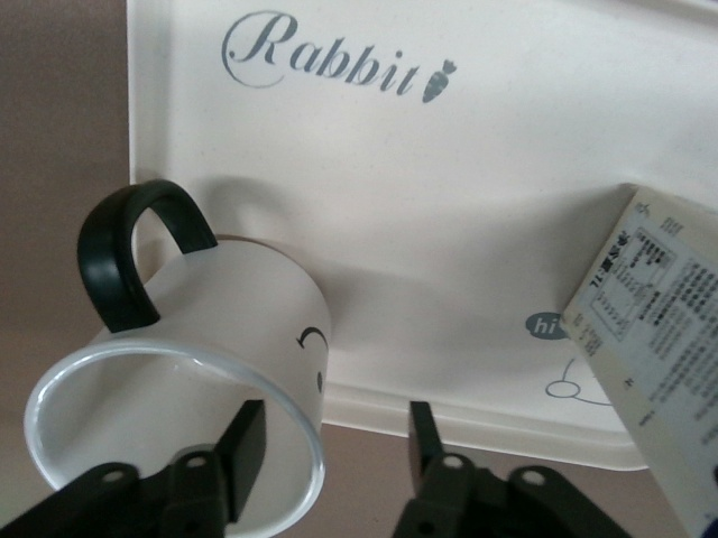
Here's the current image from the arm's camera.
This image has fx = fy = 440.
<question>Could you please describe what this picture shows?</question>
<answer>A white mug with a black handle is tipped partly onto a white tray printed with the word "Rabbit", with a printed carton on the right and two black gripper fingers at the bottom edge.</answer>
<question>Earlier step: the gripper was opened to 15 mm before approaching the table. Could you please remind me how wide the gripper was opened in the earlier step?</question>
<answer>The gripper was opened to 15 mm.</answer>
<question>Estimate how far from the lens the tray near 449,224 is.</question>
<answer>~192 mm</answer>
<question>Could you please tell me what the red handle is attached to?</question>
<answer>The handle is actually black, and it is attached to a white mug.</answer>
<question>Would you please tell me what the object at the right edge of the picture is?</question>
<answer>It is a pale carton or box with printed text on it.</answer>
